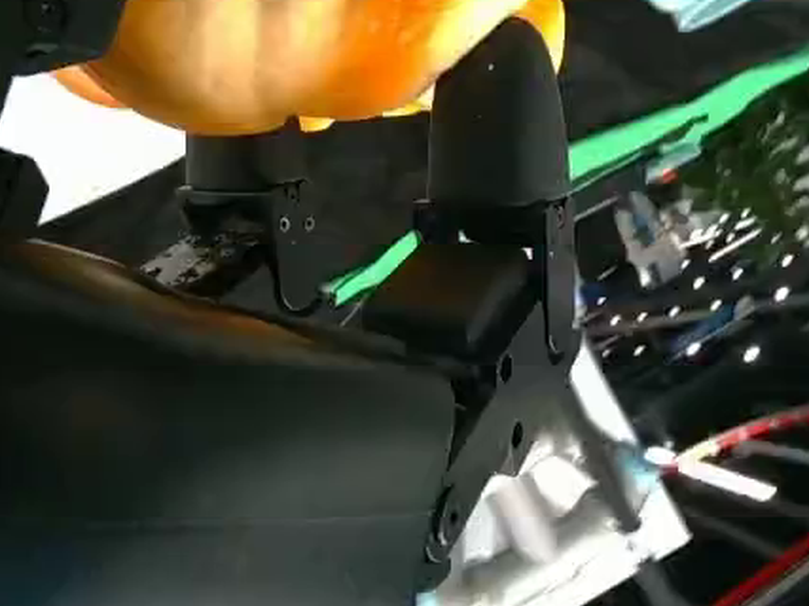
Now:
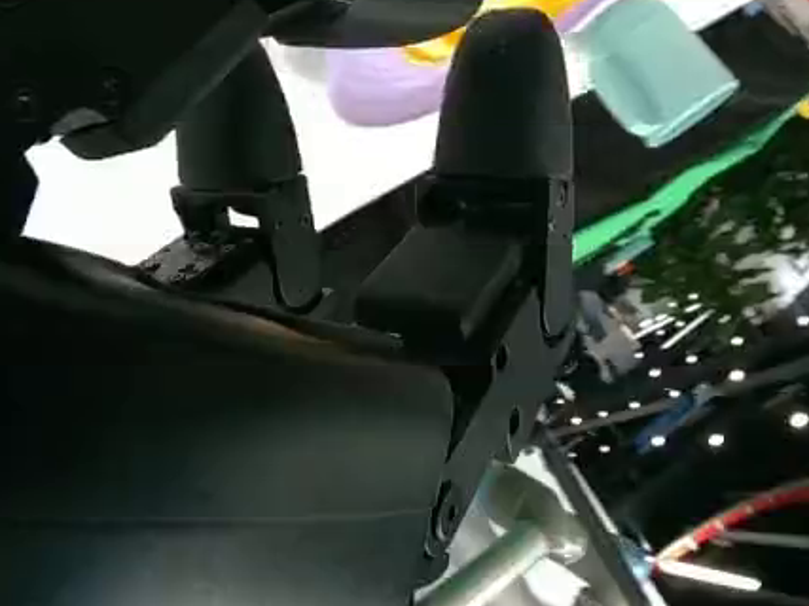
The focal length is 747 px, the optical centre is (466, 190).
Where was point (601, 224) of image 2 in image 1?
[642, 123]
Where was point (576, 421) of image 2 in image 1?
[614, 320]
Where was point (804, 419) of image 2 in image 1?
out of view
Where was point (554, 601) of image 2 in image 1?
[557, 497]
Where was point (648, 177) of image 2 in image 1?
[697, 77]
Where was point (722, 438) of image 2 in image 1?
[758, 352]
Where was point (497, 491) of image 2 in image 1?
hidden
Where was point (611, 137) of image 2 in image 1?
[659, 26]
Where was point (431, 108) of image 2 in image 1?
out of view
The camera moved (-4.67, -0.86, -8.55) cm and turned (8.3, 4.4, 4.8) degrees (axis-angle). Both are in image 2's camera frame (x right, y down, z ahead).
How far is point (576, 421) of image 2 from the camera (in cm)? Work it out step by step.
Match in image 1: (614, 320)
Lens distortion: small
Corrected for the turn = (614, 320) rotated by (-8.3, -4.4, -4.8) degrees = (574, 422)
Shift in x = 574 − 576 = -2 px, too small to triangulate
Depth by eye ≈ 474.8 cm
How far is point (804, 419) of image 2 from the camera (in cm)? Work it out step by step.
Match in image 1: out of view, so can't triangulate
Depth by eye ≈ 443.8 cm
